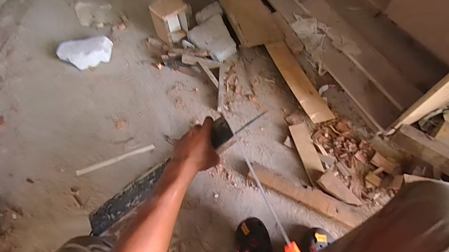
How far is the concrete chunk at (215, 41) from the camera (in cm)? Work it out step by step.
Edge pixels: (203, 21), (226, 60)
Real size ~ 19.9 cm
Size in the image = sqrt((226 - 203)**2 + (60 - 21)**2) = 45 px
Focal length ~ 240 px
Depth = focal length * real size / size in the image = 240 * 19.9 / 45 = 106.1 cm
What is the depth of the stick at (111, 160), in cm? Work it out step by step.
Edge pixels: (75, 174), (154, 146)
Real size ~ 29.8 cm
Size in the image = sqrt((154 - 75)**2 + (174 - 146)**2) = 84 px
Depth = focal length * real size / size in the image = 240 * 29.8 / 84 = 85.1 cm
